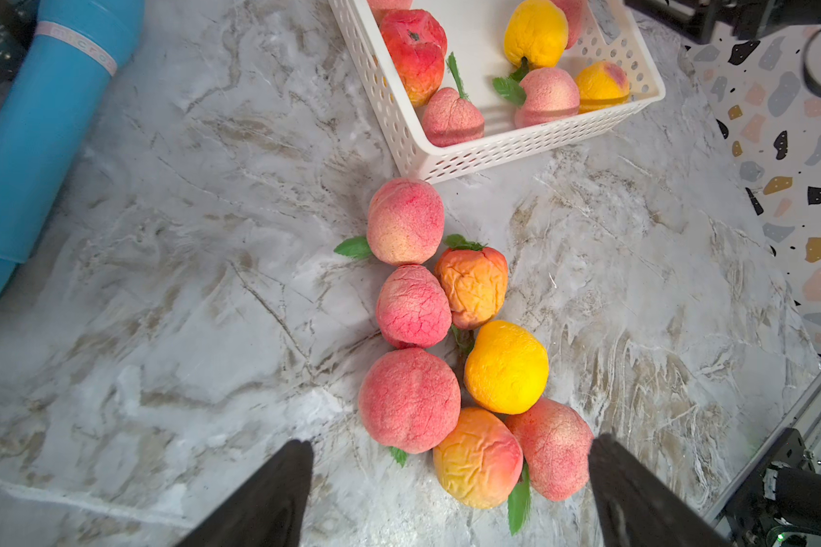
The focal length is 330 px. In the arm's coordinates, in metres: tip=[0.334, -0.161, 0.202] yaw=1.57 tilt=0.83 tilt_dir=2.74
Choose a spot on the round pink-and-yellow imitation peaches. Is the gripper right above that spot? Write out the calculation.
Round pink-and-yellow imitation peaches: at (409, 398)
Going straight down, the gripper lands at: (368, 407)
Offset right in the image ~ 0.023 m
Offset up in the image ~ 0.006 m
Image right, in the arm's axes = (cos(yaw), sin(yaw)) = (cos(1.57), sin(1.57)) = (0.001, 1.000)
Image up, in the arm's axes = (-sin(yaw), cos(yaw)) = (-1.000, 0.001)
Move = offset right * image right + offset up * image up = 0.023 * (0.001, 1.000) + 0.006 * (-1.000, 0.001) = (-0.006, 0.023) m
New position = tip + move = (0.334, -0.161) + (-0.006, 0.023) = (0.328, -0.138) m
Length of the move = sqrt((-0.006)**2 + 0.023**2) = 0.024 m
Lined up (within 0.02 m)? 0.024 >= 0.02, so no
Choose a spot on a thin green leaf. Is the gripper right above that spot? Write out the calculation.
Thin green leaf: at (519, 501)
Going straight down, the gripper lands at: (368, 407)
Offset right in the image ~ 0.122 m
Offset up in the image ~ -0.070 m
Image right, in the arm's axes = (cos(yaw), sin(yaw)) = (cos(1.57), sin(1.57)) = (0.001, 1.000)
Image up, in the arm's axes = (-sin(yaw), cos(yaw)) = (-1.000, 0.001)
Move = offset right * image right + offset up * image up = 0.122 * (0.001, 1.000) + (-0.070) * (-1.000, 0.001) = (0.070, 0.122) m
New position = tip + move = (0.334, -0.161) + (0.070, 0.122) = (0.404, -0.039) m
Length of the move = sqrt(0.070**2 + 0.122**2) = 0.141 m
Lined up (within 0.02 m)? 0.141 >= 0.02, so no
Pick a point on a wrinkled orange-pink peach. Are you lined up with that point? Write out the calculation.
Wrinkled orange-pink peach: at (476, 457)
Going straight down, the gripper lands at: (368, 407)
Offset right in the image ~ 0.075 m
Offset up in the image ~ -0.032 m
Image right, in the arm's axes = (cos(yaw), sin(yaw)) = (cos(1.57), sin(1.57)) = (0.001, 1.000)
Image up, in the arm's axes = (-sin(yaw), cos(yaw)) = (-1.000, 0.001)
Move = offset right * image right + offset up * image up = 0.075 * (0.001, 1.000) + (-0.032) * (-1.000, 0.001) = (0.032, 0.075) m
New position = tip + move = (0.334, -0.161) + (0.032, 0.075) = (0.366, -0.086) m
Length of the move = sqrt(0.032**2 + 0.075**2) = 0.082 m
Lined up (within 0.02 m)? 0.082 >= 0.02, so no
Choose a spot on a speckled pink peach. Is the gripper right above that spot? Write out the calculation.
Speckled pink peach: at (549, 449)
Going straight down, the gripper lands at: (368, 407)
Offset right in the image ~ 0.133 m
Offset up in the image ~ -0.031 m
Image right, in the arm's axes = (cos(yaw), sin(yaw)) = (cos(1.57), sin(1.57)) = (0.001, 1.000)
Image up, in the arm's axes = (-sin(yaw), cos(yaw)) = (-1.000, 0.001)
Move = offset right * image right + offset up * image up = 0.133 * (0.001, 1.000) + (-0.031) * (-1.000, 0.001) = (0.031, 0.133) m
New position = tip + move = (0.334, -0.161) + (0.031, 0.133) = (0.365, -0.028) m
Length of the move = sqrt(0.031**2 + 0.133**2) = 0.137 m
Lined up (within 0.02 m)? 0.137 >= 0.02, so no
